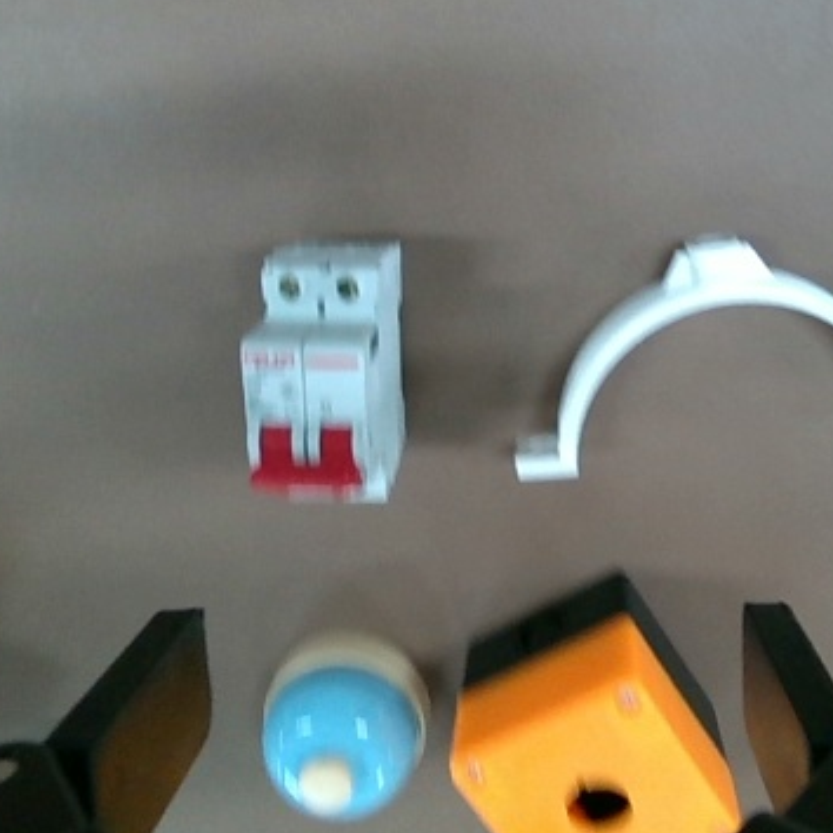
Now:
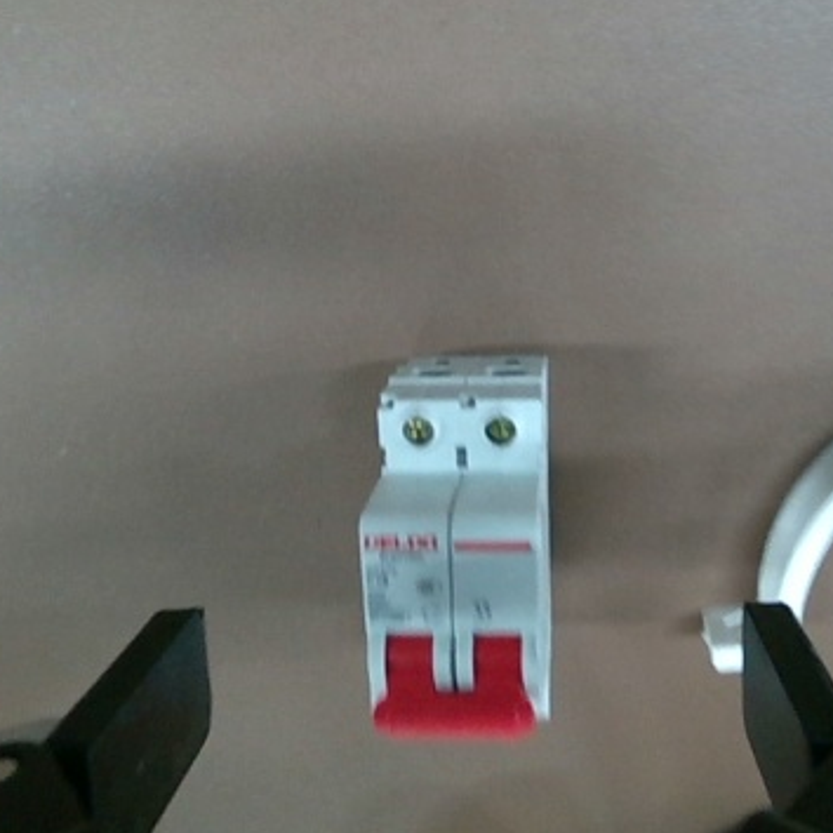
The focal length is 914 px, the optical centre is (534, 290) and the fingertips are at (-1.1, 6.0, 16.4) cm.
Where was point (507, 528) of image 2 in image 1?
[341, 349]
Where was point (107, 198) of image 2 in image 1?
[67, 115]
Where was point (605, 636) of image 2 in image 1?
[445, 455]
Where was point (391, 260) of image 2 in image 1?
[282, 166]
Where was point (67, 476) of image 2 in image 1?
[38, 327]
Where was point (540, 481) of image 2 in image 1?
[377, 327]
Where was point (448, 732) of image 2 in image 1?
[300, 491]
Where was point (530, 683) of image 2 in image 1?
[358, 462]
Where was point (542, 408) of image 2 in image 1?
[382, 276]
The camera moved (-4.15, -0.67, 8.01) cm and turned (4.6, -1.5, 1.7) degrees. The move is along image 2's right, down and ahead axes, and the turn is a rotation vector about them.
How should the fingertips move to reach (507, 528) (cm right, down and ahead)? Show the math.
In image 1: (341, 349)
Lens distortion: small
Corrected for the turn = (341, 349) rotated by (-4.6, 1.5, -1.7) degrees = (367, 428)
Parallax in x = 367 − 507 = -140 px
Pixels from centre = 367 − 534 = -167 px
Depth = (focal length × move right − pixels from centre × move ahead) / parallax = (914 × (-4.15) − (-167) × 8.01) / (-140) = (-3793.1 − (-1337.67)) / (-140) = -2455.43 / (-140) = 17.5 cm
Right of the camera = (x − centre x) × depth / focal length = (507 − 534) × 17.5 / 914 = -0.5 cm
Down from the camera = (y − centre y) × depth / focal length = (528 − 290) × 17.5 / 914 = 4.6 cm
From the fingertips = (right, down, depth) − fingertips = (-0.5, 4.6, 17.5) − (-1.1, 6.0, 16.4) = (0.6, -1.4, 1.1) cm
Is that point where the fingertips would close? maybe
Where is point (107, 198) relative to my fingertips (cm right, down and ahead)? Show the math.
In image 1: (67, 115)
Lens distortion: small, but the shift is too small to rely on once the turn is undone
Depth ≈ 23.2 cm
Right of the camera = (x − centre x) × depth / focal length = (107 − 534) × 23.2 / 914 = -10.8 cm
Down from the camera = (y − centre y) × depth / focal length = (198 − 290) × 23.2 / 914 = -2.3 cm
From the fingertips = (right, down, depth) − fingertips = (-10.8, -2.3, 23.2) − (-1.1, 6.0, 16.4) = (-9.7, -8.3, 6.8) cm
Is that point where the fingertips would close? no
